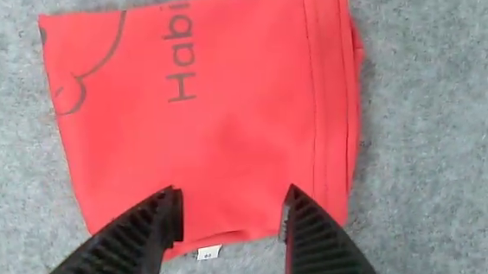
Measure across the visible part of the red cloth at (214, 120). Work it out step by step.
True span ≈ 16.6 cm
Edges: (63, 143), (358, 99)
Span in pixels = √((358 - 63)² + (143 - 99)²) = 298 px
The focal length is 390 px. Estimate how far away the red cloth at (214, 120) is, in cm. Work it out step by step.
Depth = focal length · true span / span in pixels = 390 · 16.6 / 298 = 21.7 cm
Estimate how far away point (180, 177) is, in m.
0.222
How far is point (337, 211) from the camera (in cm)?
22.7
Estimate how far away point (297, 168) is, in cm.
22.2
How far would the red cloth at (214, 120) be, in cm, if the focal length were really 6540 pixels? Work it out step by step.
Depth = focal length · true span / span in pixels = 6540 · 16.6 / 298 = 364.3 cm
